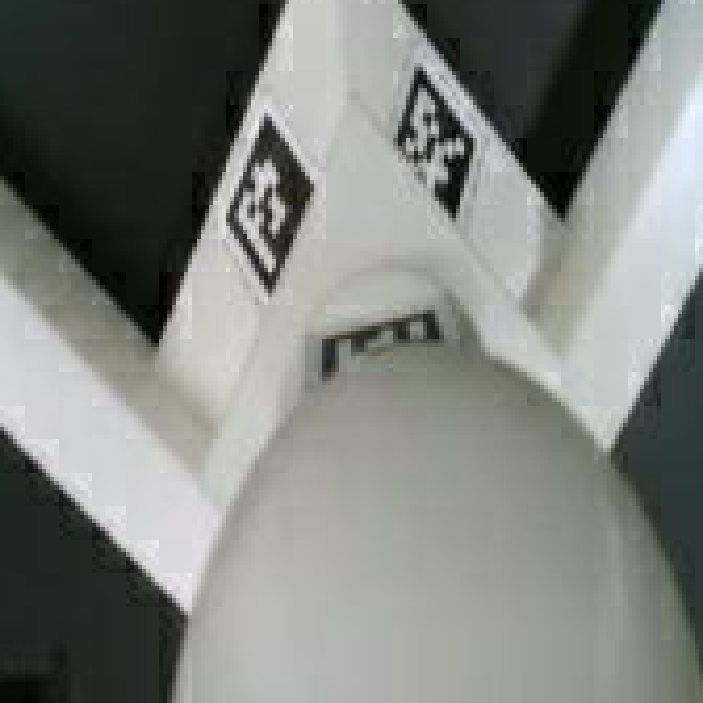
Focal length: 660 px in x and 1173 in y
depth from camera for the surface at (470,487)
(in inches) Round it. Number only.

3

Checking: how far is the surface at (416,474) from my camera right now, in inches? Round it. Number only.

3

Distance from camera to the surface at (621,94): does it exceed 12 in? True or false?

false

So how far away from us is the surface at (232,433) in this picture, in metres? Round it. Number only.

0.14

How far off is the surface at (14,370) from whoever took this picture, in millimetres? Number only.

164

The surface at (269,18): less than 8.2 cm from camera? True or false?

false

